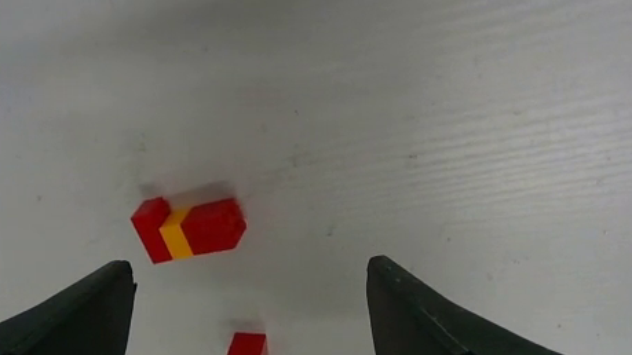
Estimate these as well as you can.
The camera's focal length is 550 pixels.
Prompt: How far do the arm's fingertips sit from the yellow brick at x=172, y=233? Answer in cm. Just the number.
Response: 8.5

